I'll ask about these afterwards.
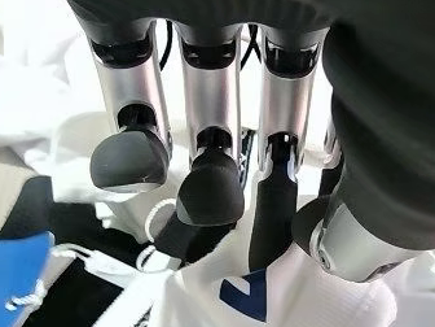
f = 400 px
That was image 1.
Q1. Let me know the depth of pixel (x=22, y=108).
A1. 9.2 inches

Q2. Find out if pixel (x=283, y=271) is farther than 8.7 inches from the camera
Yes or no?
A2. no

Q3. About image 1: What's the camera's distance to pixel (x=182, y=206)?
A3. 4.7 inches

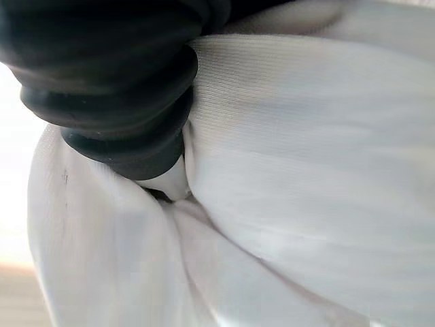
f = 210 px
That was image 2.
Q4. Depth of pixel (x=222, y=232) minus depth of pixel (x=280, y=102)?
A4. 1.4 inches

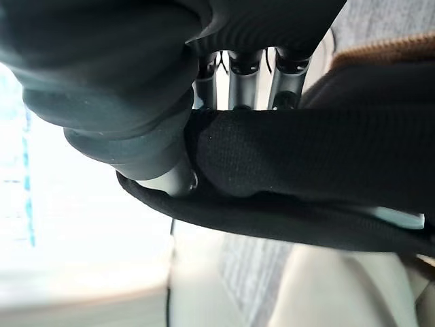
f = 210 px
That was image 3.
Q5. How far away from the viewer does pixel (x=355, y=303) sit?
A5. 10.8 inches

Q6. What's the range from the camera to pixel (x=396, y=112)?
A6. 2.5 inches

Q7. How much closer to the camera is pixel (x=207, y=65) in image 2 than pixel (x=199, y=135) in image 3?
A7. 0.9 inches

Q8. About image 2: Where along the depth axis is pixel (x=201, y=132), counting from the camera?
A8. 2.7 inches

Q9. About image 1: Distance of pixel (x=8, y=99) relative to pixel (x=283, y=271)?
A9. 7.7 inches

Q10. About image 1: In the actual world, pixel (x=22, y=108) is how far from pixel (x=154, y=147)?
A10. 5.7 inches

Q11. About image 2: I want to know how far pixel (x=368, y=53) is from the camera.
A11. 2.4 inches

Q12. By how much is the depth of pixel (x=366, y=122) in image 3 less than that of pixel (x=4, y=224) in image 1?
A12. 4.5 inches

